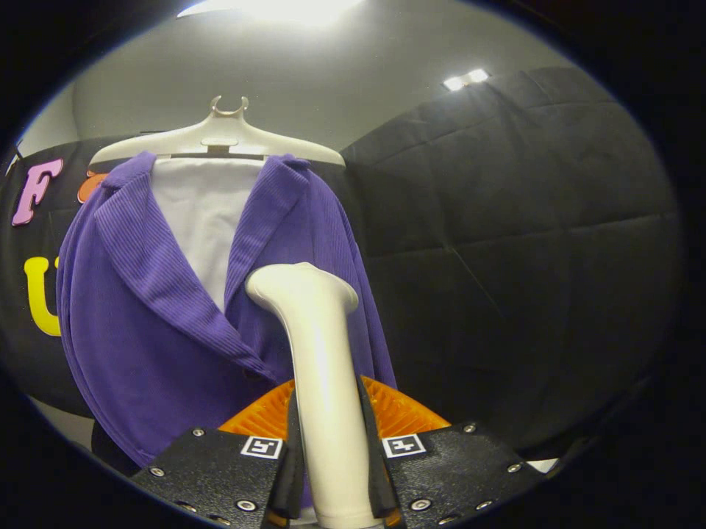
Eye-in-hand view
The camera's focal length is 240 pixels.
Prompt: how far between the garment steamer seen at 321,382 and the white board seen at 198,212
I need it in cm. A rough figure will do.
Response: about 22 centimeters

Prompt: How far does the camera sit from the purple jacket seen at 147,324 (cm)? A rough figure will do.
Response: about 14 centimeters

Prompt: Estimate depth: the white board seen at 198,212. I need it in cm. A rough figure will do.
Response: about 21 centimeters

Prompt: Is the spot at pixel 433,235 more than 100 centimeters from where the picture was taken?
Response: no

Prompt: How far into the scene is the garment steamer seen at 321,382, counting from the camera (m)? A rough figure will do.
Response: about 0.10 meters

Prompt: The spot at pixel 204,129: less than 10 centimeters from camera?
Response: no

